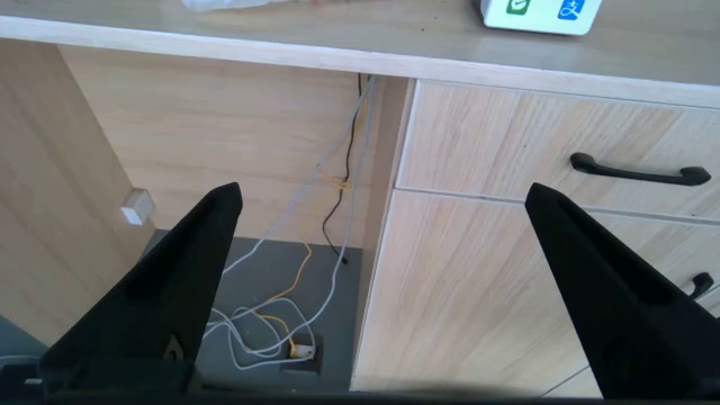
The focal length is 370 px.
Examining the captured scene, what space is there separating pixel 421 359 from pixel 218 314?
69.0cm

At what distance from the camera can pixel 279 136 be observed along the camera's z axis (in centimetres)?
98.4

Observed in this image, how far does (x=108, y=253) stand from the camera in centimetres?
109.0

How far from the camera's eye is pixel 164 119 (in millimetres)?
978

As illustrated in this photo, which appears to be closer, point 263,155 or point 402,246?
point 402,246

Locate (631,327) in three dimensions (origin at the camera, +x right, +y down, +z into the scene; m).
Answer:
(0.059, 0.026, 0.080)

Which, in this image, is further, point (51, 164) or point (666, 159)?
point (51, 164)

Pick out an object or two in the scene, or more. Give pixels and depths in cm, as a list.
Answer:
- cabinet (506,236): 43.0 cm

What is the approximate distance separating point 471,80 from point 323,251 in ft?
3.455

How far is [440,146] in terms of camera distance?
34.0 cm

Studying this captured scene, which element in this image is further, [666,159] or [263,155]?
[263,155]

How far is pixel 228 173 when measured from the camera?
1.103 meters

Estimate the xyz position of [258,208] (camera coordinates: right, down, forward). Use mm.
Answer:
(-324, 3, 1203)

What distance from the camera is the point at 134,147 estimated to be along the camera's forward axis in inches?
41.62

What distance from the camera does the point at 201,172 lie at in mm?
1109

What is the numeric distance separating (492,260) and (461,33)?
0.905 ft

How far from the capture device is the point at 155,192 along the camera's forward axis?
119.2 cm

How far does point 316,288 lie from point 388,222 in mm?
833
